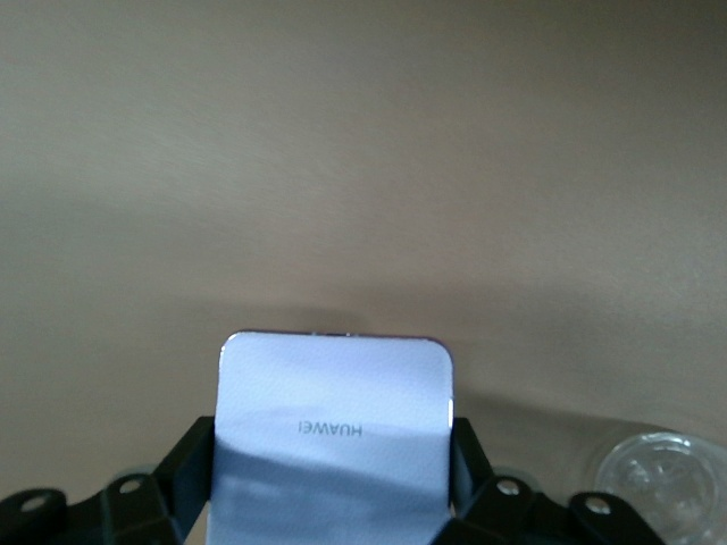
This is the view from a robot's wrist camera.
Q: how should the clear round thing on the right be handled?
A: go gently and don't squeeze it hard, since it could be fragile or slippery.
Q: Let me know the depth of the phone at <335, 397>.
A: 140 millimeters
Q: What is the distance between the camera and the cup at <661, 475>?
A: 195 millimeters
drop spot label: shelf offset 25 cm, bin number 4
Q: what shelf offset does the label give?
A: the label gives a shelf offset of 25 cm.
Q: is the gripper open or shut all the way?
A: it's partly open, with its two black fingers spread apart on either side of something.
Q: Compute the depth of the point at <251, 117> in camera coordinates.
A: 194 millimeters
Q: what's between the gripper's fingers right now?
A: a pale huawei phone, with its back facing the camera.
